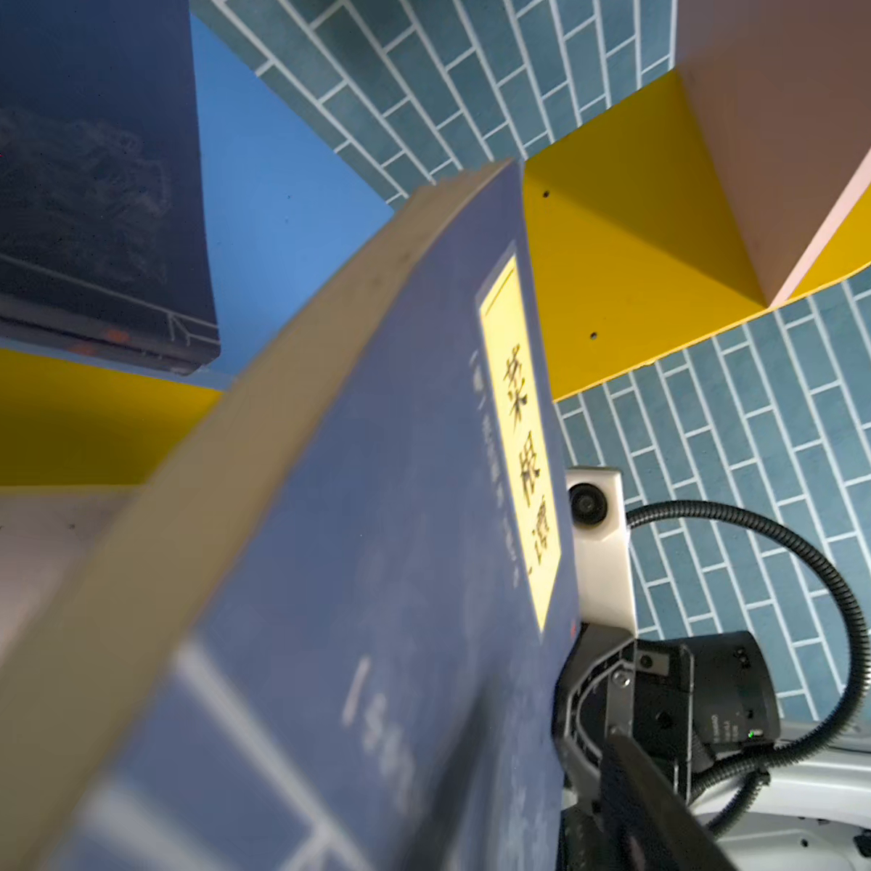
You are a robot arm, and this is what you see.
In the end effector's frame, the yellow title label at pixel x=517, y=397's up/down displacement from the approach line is 2.0 in up.
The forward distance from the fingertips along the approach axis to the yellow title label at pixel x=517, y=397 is 1.9 in.
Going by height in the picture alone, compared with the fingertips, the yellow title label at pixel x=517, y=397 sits higher.
